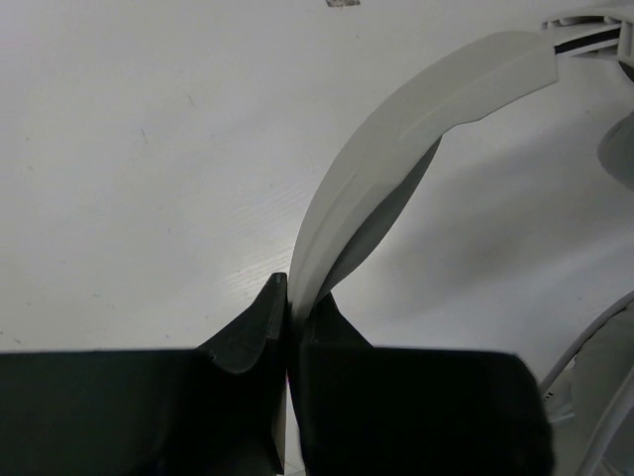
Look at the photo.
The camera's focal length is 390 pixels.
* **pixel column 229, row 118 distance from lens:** 38 cm
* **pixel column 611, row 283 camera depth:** 31 cm
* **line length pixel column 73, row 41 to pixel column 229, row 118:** 21 cm
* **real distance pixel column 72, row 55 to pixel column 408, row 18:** 36 cm
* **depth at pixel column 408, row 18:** 34 cm
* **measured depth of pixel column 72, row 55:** 43 cm
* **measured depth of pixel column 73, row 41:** 43 cm
